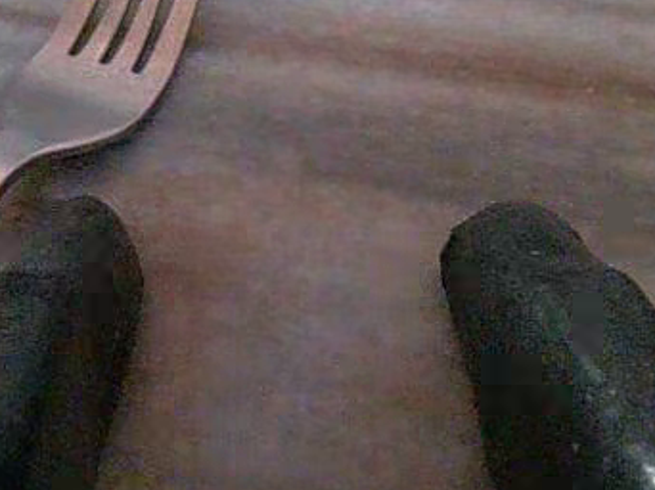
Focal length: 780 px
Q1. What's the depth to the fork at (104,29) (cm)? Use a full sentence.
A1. Along the camera's viewing axis, the fork at (104,29) is 12.3 centimetres out.

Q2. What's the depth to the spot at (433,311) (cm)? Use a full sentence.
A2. Along the camera's viewing axis, the spot at (433,311) is 10.3 centimetres out.

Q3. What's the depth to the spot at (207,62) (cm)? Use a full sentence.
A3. Along the camera's viewing axis, the spot at (207,62) is 12.6 centimetres out.

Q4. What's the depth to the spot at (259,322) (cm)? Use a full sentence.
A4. Along the camera's viewing axis, the spot at (259,322) is 10.0 centimetres out.

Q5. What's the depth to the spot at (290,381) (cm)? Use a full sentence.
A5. Along the camera's viewing axis, the spot at (290,381) is 9.6 centimetres out.

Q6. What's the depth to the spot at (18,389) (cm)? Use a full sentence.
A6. Along the camera's viewing axis, the spot at (18,389) is 6.3 centimetres out.

